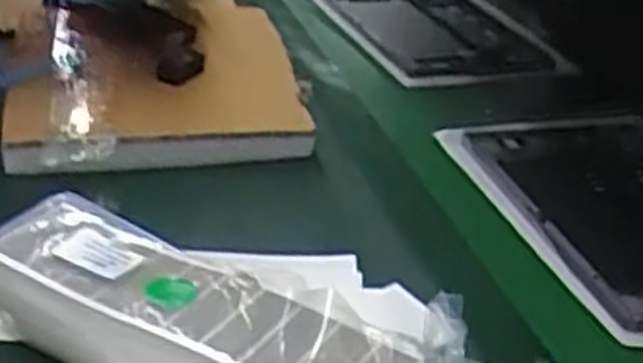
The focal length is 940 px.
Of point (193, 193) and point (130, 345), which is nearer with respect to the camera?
point (130, 345)

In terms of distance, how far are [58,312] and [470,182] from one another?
13.63 inches

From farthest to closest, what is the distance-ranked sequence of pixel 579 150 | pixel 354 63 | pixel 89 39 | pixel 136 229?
pixel 354 63 > pixel 89 39 > pixel 579 150 > pixel 136 229

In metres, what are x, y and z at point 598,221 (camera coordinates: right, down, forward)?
(0.212, 0.030, 0.704)

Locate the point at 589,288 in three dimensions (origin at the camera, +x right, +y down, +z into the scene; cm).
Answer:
(16.9, 6.7, 57.9)

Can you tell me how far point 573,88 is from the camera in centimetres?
90.6

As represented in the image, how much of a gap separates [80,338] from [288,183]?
246 millimetres

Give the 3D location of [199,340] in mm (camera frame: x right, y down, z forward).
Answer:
(-54, 71, 422)

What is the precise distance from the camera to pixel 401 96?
0.867 metres

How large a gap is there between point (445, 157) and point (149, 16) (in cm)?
27.9

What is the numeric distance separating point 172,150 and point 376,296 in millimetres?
206

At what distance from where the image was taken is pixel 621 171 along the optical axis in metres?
0.711

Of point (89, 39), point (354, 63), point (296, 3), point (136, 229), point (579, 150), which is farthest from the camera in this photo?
point (296, 3)

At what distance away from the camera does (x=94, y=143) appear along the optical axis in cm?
65.5

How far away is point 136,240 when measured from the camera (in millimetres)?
498

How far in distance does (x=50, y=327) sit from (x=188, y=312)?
0.080 meters

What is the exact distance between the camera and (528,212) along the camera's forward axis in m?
0.635

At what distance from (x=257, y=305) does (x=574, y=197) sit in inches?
13.98

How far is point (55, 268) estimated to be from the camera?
1.539ft

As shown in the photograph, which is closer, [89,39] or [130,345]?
[130,345]

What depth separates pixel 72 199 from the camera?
1.749 ft

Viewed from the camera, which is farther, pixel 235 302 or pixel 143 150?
pixel 143 150

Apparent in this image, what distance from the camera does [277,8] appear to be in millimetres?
1022
